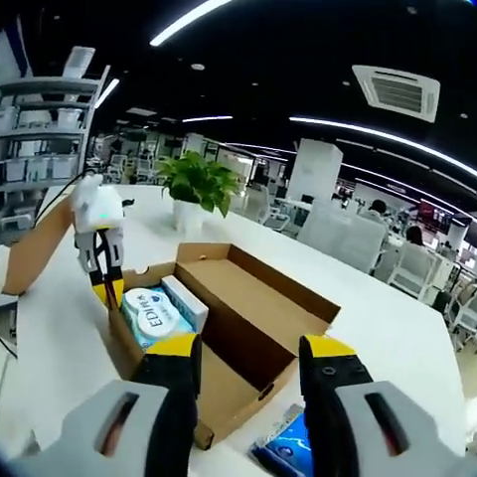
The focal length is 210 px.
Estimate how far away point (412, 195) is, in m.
3.485
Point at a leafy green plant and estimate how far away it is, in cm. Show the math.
Location: (194, 179)
Opposite edges: (186, 201), (205, 160)
Size in the image = √((205 - 186)² + (201 - 160)²) = 45 px
Real size ≈ 17.4 cm
Depth = focal length · real size / size in the image = 210 · 17.4 / 45 = 81.2 cm
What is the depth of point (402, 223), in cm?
360.2
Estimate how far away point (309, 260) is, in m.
0.872
